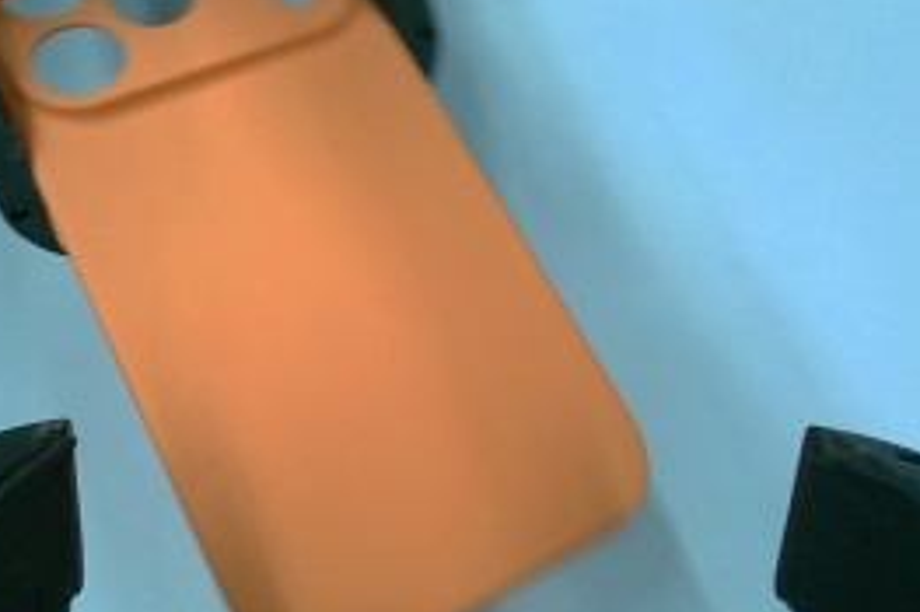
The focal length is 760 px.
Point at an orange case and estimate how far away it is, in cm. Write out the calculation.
Position in the image: (393, 424)
Endpoints: (112, 346), (480, 174)
Size in pixels = sqrt((480 - 112)^2 + (346 - 174)^2) = 406 px
Real size ≈ 7.4 cm
Depth = focal length * real size / size in pixels = 760 * 7.4 / 406 = 13.9 cm
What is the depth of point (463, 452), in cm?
12.7
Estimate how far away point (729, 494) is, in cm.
18.9
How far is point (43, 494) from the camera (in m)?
0.081
